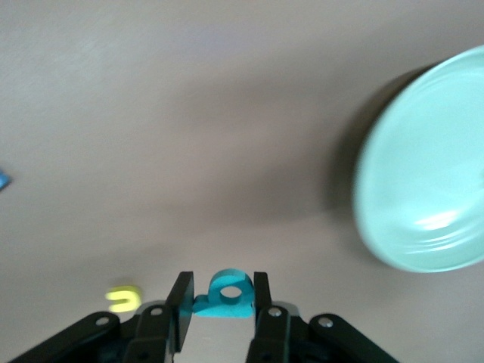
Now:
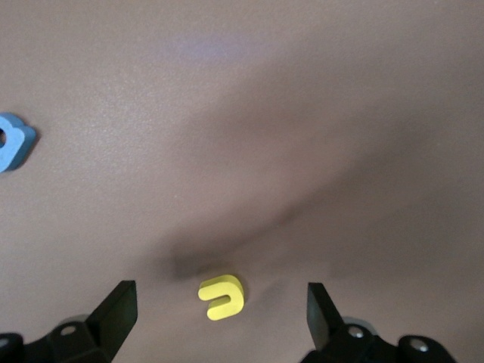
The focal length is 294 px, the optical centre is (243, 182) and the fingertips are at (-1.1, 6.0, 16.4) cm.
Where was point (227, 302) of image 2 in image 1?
[125, 303]
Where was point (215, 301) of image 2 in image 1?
[116, 301]
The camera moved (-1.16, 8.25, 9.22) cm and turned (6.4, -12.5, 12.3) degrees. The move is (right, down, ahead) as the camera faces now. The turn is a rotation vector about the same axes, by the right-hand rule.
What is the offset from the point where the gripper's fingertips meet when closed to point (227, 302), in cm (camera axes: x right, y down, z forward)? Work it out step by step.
Same point in image 1: (125, 303)
Lens distortion: small
With the camera's turn undone = (125, 303) rotated by (-6.4, 12.5, -12.3) degrees = (221, 352)
Disparity in y = 352 − 302 = 50 px
Pixels from centre = 352 − 182 = 170 px
Depth = (focal length × move down − pixels from centre × move ahead) ÷ disparity = (294 × 8.25 − 170 × 9.22) ÷ 50 = (2425.5 − 1567.4) ÷ 50 = 858.1 ÷ 50 = 17.2 cm
Right of the camera = (x − centre x) × depth ÷ focal length = (227 − 243) × 17.2 ÷ 294 = -0.9 cm
Down from the camera = (y − centre y) × depth ÷ focal length = (302 − 182) × 17.2 ÷ 294 = 7.0 cm
Offset = (right, down, depth) − fingertips = (-0.9, 7.0, 17.2) − (-1.1, 6.0, 16.4) = (0.2, 1.0, 0.8) cm
Would the fingertips close on that exact spot? maybe
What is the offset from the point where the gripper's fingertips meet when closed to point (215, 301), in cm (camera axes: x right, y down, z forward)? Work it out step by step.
Same point in image 1: (116, 301)
Lens distortion: small
With the camera's turn undone = (116, 301) rotated by (-6.4, 12.5, -12.3) degrees = (212, 351)
Disparity in y = 351 − 301 = 50 px
Pixels from centre = 351 − 182 = 169 px
Depth = (focal length × move down − pixels from centre × move ahead) ÷ disparity = (294 × 8.25 − 169 × 9.22) ÷ 50 = (2425.5 − 1558.18) ÷ 50 = 867.32 ÷ 50 = 17.3 cm
Right of the camera = (x − centre x) × depth ÷ focal length = (215 − 243) × 17.3 ÷ 294 = -1.6 cm
Down from the camera = (y − centre y) × depth ÷ focal length = (301 − 182) × 17.3 ÷ 294 = 7.0 cm
Offset = (right, down, depth) − fingertips = (-1.6, 7.0, 17.3) − (-1.1, 6.0, 16.4) = (-0.5, 1.0, 0.9) cm
Would the fingertips close on that exact spot? maybe
